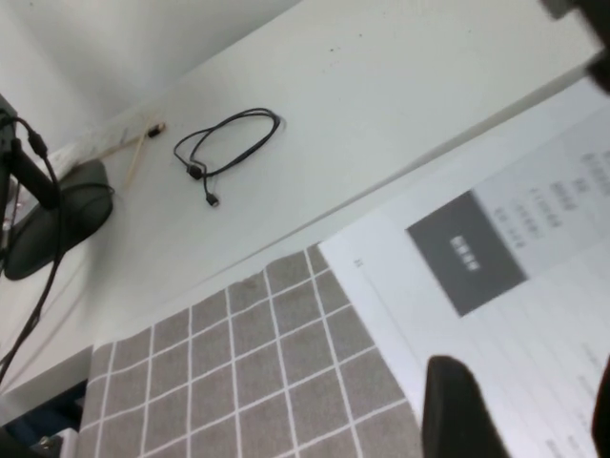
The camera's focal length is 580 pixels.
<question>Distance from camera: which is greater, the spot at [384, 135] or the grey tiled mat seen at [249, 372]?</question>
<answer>My answer is the spot at [384, 135].</answer>
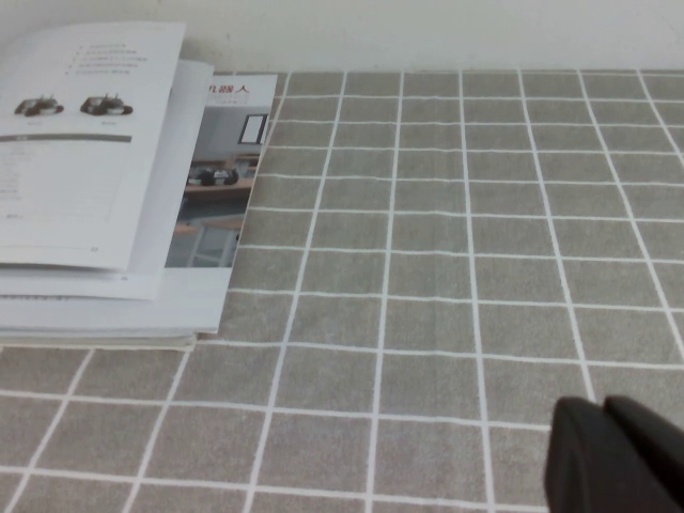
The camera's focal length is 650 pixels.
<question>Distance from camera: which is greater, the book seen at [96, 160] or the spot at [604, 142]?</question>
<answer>My answer is the spot at [604, 142].</answer>
